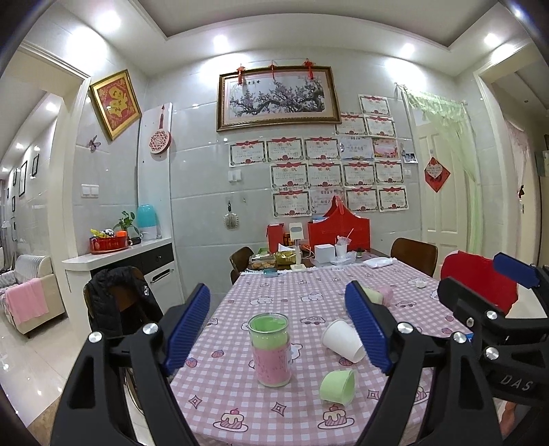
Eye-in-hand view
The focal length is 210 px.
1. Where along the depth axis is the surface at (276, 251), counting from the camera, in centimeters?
139.4
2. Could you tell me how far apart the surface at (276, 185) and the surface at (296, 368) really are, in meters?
1.319
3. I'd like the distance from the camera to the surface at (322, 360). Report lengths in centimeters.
37.2
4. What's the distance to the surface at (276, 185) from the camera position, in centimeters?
153.0
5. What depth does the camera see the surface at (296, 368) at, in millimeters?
356
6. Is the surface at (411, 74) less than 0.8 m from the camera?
No
